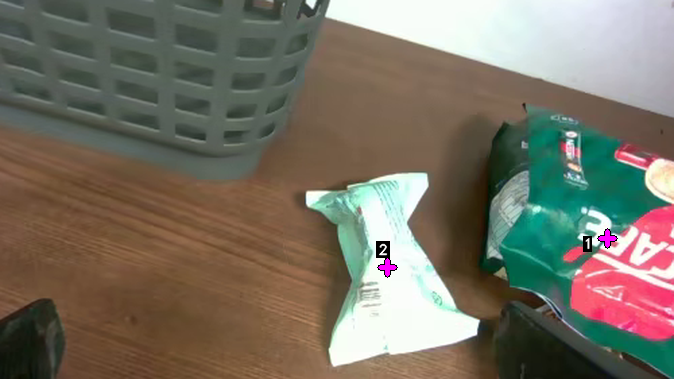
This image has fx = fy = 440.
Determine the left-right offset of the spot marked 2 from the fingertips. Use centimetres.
Right by 6.0 cm.
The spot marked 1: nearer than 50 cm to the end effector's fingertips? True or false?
True.
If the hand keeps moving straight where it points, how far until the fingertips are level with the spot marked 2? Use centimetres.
12.6 cm.
